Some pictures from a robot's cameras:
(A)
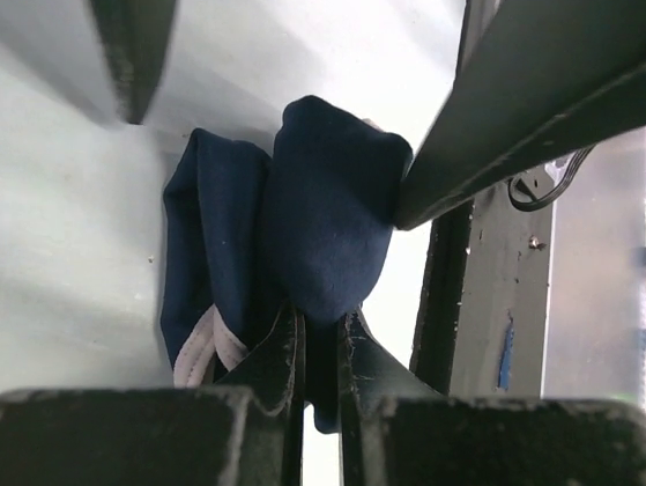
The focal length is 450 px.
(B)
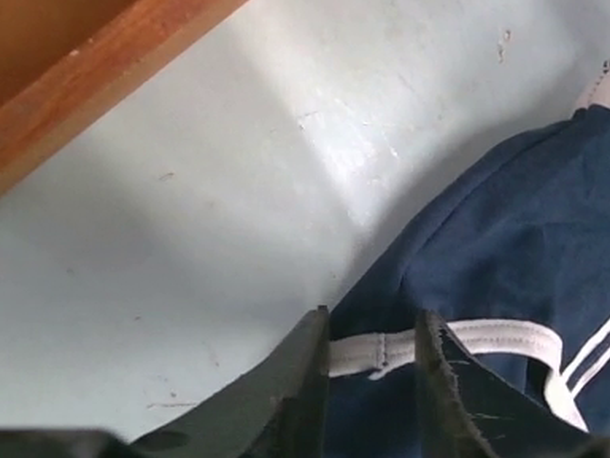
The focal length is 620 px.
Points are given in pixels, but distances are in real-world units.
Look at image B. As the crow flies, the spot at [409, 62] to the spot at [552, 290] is 0.072 m.
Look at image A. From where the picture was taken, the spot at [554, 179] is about 0.353 m away.
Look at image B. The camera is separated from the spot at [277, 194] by 0.150 m.
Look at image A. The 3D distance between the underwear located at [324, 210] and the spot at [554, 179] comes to 0.297 m.
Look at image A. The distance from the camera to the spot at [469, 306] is 0.253 m.
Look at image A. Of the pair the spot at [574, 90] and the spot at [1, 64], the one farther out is the spot at [1, 64].
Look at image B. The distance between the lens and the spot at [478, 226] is 0.151 m.
